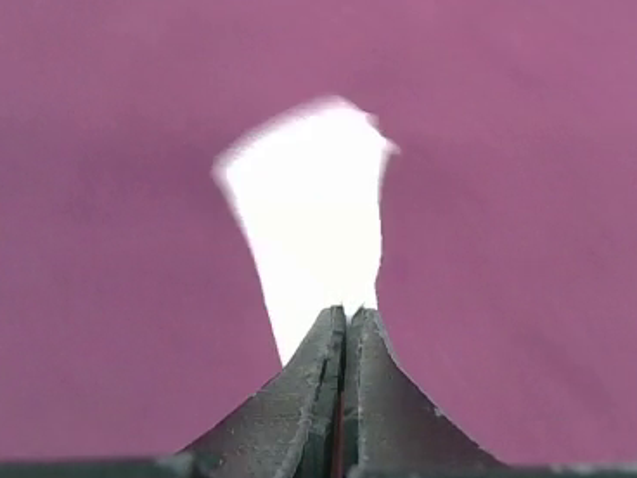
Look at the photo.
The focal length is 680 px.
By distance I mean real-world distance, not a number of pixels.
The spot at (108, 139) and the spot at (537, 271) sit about 18.5 centimeters from each other.
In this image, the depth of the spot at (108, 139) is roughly 28.2 centimeters.
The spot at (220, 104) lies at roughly 27.8 centimeters from the camera.
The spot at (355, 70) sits 27.2 centimeters from the camera.
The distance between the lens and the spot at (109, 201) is 28.5 centimeters.
